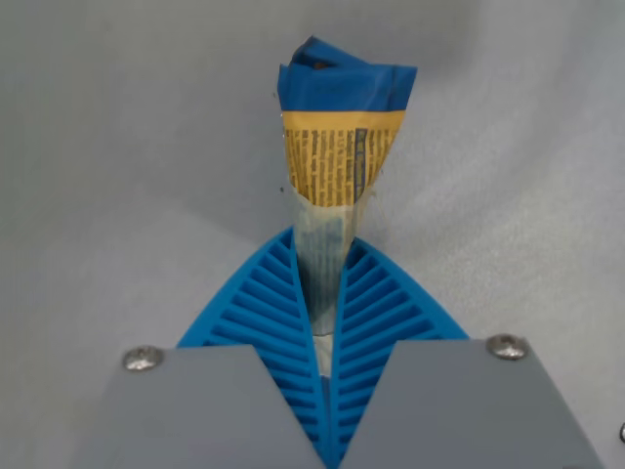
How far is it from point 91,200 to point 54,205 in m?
0.013

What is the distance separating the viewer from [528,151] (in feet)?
0.667

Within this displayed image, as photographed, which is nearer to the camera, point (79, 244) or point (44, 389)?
point (79, 244)

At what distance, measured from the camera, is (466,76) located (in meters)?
0.193

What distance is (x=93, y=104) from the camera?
0.194m

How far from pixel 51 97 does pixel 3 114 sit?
0.69 inches

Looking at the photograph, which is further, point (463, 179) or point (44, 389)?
point (44, 389)

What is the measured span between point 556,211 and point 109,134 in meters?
0.157

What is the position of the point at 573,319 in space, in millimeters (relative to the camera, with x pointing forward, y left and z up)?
(231, -100, -30)

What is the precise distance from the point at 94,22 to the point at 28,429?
0.167 meters

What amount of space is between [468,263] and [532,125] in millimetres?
54

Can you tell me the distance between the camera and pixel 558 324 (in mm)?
232

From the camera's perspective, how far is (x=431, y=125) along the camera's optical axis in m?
0.199

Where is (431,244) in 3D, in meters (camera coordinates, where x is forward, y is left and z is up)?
(0.217, -0.042, -0.002)

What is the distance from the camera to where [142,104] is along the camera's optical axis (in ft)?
0.638

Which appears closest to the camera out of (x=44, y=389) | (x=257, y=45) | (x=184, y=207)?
(x=257, y=45)

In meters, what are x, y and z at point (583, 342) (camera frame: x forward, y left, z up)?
(0.235, -0.106, -0.040)

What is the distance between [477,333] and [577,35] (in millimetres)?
113

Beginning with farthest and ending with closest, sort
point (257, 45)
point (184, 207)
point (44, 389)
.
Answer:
1. point (44, 389)
2. point (184, 207)
3. point (257, 45)

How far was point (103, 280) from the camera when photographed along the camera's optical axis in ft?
0.724

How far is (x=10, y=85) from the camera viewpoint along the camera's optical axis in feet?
0.628

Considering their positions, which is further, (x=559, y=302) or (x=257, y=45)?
(x=559, y=302)

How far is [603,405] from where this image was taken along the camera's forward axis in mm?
248
